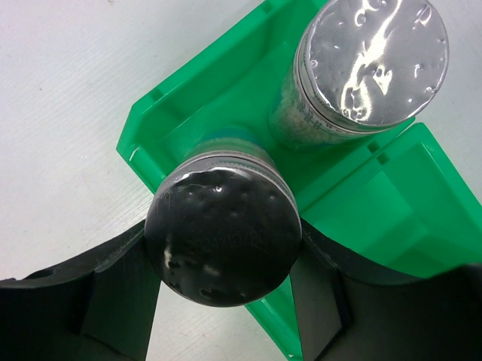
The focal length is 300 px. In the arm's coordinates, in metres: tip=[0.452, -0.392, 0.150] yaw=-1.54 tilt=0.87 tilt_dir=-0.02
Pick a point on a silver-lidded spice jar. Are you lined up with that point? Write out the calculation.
Silver-lidded spice jar: at (223, 226)
Spot straight below the gripper: (227, 218)
Gap right in the picture ≈ -0.002 m
Gap up in the picture ≈ 0.003 m
Picture right, in the arm's axes = (cos(yaw), sin(yaw)) = (cos(-1.54), sin(-1.54)) = (0.031, -1.000)
Picture up, in the arm's axes = (-sin(yaw), cos(yaw)) = (1.000, 0.031)
Move = gap right · picture right + gap up · picture up = -0.002 · (0.031, -1.000) + 0.003 · (1.000, 0.031) = (0.003, 0.002) m
New position = tip + move = (0.452, -0.392) + (0.003, 0.002) = (0.455, -0.390) m
Length of the move = √(0.003² + 0.002²) = 0.004 m
Lined up (within 0.02 m)? 0.004 < 0.02, so yes
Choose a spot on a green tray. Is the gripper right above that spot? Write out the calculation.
Green tray: at (187, 91)
Spot straight below the gripper: (227, 218)
Gap right in the picture ≈ -0.027 m
Gap up in the picture ≈ 0.080 m
Picture right, in the arm's axes = (cos(yaw), sin(yaw)) = (cos(-1.54), sin(-1.54)) = (0.031, -1.000)
Picture up, in the arm's axes = (-sin(yaw), cos(yaw)) = (1.000, 0.031)
Move = gap right · picture right + gap up · picture up = -0.027 · (0.031, -1.000) + 0.080 · (1.000, 0.031) = (0.079, 0.029) m
New position = tip + move = (0.452, -0.392) + (0.079, 0.029) = (0.531, -0.363) m
Length of the move = √(0.079² + 0.029²) = 0.084 m
Lined up (within 0.02 m)? 0.084 ≥ 0.02, so no
